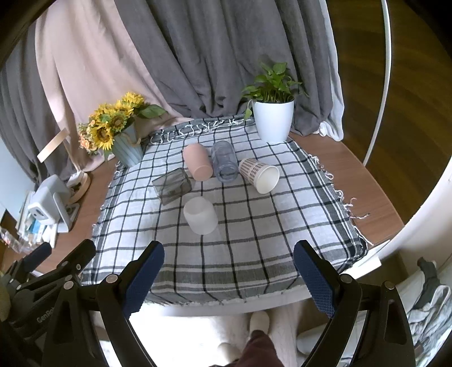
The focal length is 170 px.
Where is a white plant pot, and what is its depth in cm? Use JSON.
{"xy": [272, 117], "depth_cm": 48.4}
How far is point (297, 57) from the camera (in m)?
0.393
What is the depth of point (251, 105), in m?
0.509
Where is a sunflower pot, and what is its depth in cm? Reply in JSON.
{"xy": [126, 148], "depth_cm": 54.1}
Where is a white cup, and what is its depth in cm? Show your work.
Position in the image: (262, 175)
Edge pixels: (247, 158), (274, 187)
Apparent span = sqrt((274 - 247)**2 + (187 - 158)**2) = 40 px
Actual span ~ 9.9 cm
Distance from the camera = focal length * actual span / apparent span = 170 * 9.9 / 40 = 42.1 cm
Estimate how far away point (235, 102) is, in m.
0.596
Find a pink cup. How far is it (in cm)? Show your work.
Position in the image: (195, 154)
Edge pixels: (187, 166), (208, 157)
Apparent span = sqrt((208 - 187)**2 + (166 - 157)**2) = 23 px
Actual span ~ 6.3 cm
Distance from the camera = focal length * actual span / apparent span = 170 * 6.3 / 23 = 46.6 cm
